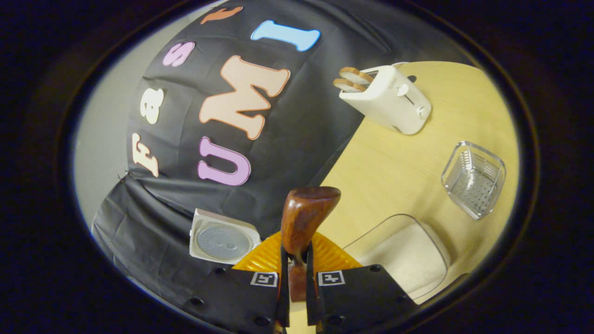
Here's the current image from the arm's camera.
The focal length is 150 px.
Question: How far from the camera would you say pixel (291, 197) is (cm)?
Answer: Close to 8.1cm.

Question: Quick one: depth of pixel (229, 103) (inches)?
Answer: Maybe 21.2in.

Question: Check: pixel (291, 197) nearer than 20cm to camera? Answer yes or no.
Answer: Yes.

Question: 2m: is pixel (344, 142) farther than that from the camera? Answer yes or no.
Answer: No.

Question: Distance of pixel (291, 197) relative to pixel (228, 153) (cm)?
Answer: I get 67.2cm.

